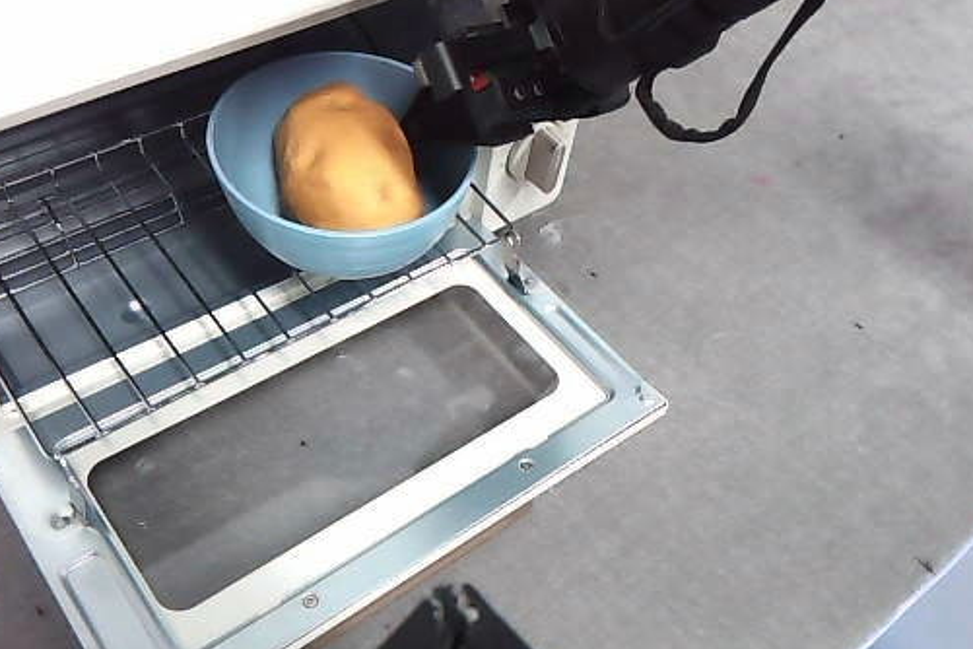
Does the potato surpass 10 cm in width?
no
